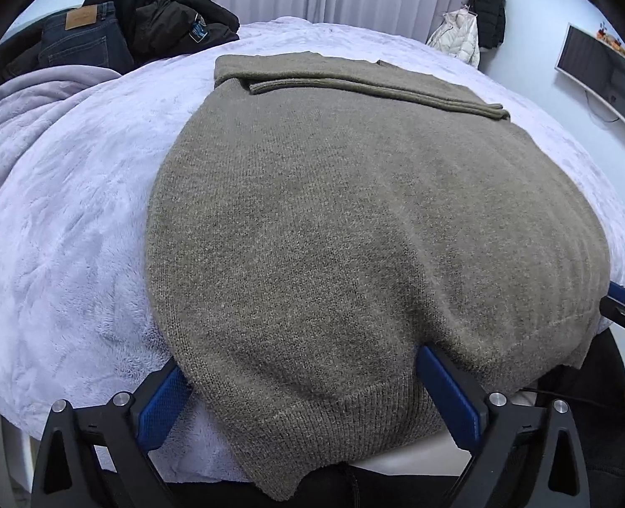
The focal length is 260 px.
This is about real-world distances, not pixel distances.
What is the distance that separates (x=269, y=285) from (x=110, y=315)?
7.0 centimetres

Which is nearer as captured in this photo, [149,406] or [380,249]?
[149,406]

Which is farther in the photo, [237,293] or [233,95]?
[233,95]

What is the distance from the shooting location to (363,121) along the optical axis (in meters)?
0.17

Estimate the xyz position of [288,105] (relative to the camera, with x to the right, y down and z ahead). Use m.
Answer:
(-0.019, -0.120, 0.183)

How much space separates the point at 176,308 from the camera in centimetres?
8.4

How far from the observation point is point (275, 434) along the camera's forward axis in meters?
0.07

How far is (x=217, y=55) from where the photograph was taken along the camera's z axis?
39.6 centimetres

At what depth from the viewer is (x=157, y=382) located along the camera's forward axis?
0.224 ft

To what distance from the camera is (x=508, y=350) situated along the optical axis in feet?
0.28

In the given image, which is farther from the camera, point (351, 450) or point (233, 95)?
point (233, 95)

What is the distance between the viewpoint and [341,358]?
8.5cm

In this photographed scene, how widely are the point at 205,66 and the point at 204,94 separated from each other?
20.1cm

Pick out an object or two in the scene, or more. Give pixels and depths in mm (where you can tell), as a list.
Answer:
- black jacket [173,21]
- olive-grey knitted sweater [348,234]: 104 mm
- screen [600,76]

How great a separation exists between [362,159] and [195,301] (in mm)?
111

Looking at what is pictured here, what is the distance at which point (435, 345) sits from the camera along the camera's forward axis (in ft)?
0.29

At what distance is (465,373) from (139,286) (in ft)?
0.43

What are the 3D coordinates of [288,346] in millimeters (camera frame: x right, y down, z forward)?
(-8, 31, 84)
